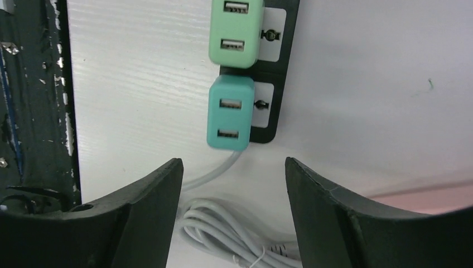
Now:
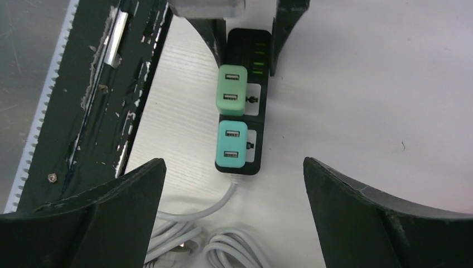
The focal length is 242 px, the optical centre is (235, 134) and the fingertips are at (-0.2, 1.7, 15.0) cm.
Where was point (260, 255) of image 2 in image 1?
[241, 232]
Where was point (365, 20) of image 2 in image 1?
out of view
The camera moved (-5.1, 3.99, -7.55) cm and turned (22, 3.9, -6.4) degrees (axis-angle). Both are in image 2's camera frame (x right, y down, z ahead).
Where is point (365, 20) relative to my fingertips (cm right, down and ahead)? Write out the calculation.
Same point in image 1: out of view, so can't triangulate
Depth by eye ≈ 28.3 cm
Right of the camera ≈ 15.4 cm
Down from the camera ≈ -13.5 cm
Offset = (right, down, depth) - fingertips = (15.4, -13.5, 28.3) - (-0.2, 1.7, 15.0) = (15.6, -15.2, 13.3) cm
Would closing now pinch that exact spot? no
